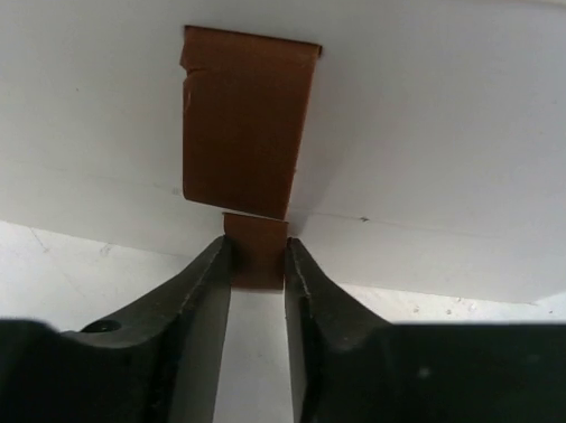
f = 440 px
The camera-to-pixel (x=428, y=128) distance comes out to 3.6 in.
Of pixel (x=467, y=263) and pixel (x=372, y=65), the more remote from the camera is pixel (x=467, y=263).
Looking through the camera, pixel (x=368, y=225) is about 5.3 in away.
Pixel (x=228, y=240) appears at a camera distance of 5.6 in.
